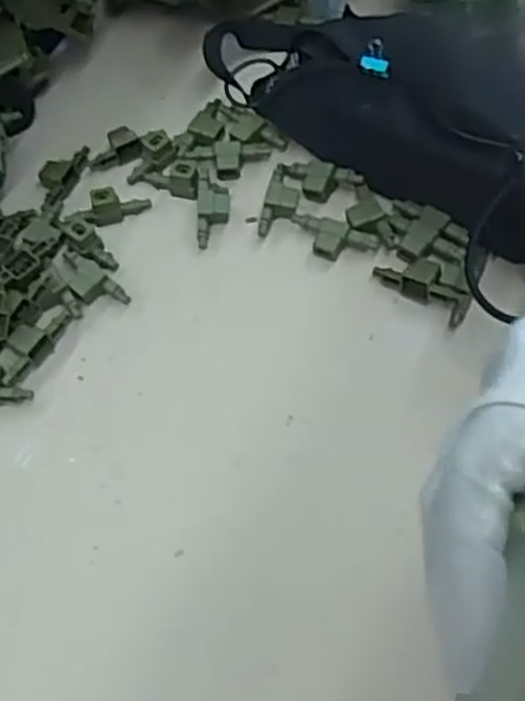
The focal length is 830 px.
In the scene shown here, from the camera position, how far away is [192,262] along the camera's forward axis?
24.44 inches

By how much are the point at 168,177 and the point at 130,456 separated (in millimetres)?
237

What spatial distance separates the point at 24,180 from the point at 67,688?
393 millimetres

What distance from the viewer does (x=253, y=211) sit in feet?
2.18

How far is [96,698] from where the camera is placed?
0.48 metres

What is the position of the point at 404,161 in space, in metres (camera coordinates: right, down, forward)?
(0.102, -0.136, 0.599)

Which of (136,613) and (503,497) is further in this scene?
(136,613)

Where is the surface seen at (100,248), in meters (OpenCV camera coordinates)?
(-0.124, -0.078, 0.632)

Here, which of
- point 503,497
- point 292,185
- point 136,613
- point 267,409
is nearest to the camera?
point 503,497

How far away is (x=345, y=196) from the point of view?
0.64 meters

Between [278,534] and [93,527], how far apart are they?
4.63 inches

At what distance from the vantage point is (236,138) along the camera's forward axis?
0.68 metres

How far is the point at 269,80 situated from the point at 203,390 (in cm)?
26.8

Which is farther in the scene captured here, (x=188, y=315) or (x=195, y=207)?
(x=195, y=207)

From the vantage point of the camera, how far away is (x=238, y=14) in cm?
73.8

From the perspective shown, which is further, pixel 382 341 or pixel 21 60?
pixel 21 60

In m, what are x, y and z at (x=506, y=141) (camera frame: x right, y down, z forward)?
(0.161, -0.138, 0.551)

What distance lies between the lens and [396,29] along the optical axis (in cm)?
62.8

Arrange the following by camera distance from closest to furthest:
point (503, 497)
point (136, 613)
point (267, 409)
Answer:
point (503, 497) → point (136, 613) → point (267, 409)

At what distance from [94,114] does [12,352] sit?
9.52 inches

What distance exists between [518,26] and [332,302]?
0.29 meters

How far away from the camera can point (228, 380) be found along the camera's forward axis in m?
0.56

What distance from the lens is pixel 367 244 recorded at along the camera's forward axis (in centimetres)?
61.8
